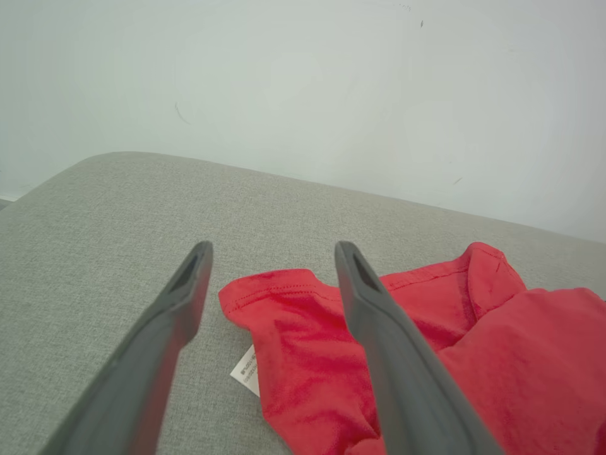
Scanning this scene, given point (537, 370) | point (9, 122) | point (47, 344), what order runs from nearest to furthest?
point (47, 344)
point (537, 370)
point (9, 122)

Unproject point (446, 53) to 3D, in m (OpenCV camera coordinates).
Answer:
(0.234, -0.285, 0.515)

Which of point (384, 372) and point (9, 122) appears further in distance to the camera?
point (9, 122)

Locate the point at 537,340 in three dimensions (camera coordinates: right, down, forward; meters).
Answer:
(0.155, 0.075, 0.219)

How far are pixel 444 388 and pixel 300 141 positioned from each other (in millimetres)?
560

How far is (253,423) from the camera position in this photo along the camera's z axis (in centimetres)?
17.3

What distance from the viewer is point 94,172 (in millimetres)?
358

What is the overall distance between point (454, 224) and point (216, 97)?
1.437 ft

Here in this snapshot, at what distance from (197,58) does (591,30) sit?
64.4 cm

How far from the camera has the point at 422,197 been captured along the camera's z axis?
654mm

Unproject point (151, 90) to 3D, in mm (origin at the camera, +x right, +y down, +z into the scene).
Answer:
(-274, -250, 527)

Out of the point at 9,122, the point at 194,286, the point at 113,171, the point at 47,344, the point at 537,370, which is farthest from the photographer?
the point at 9,122

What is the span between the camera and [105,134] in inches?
22.32

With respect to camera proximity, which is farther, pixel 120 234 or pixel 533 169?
pixel 533 169

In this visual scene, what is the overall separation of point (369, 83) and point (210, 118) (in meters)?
0.290

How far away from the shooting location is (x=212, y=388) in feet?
0.594

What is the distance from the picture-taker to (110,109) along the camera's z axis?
54.1 cm

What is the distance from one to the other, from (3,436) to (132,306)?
0.093m

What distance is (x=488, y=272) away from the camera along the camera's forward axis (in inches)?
11.84

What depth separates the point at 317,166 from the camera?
2.007ft

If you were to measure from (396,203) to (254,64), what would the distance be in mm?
330

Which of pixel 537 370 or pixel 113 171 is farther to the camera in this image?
pixel 113 171

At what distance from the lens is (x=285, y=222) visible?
1.087 feet
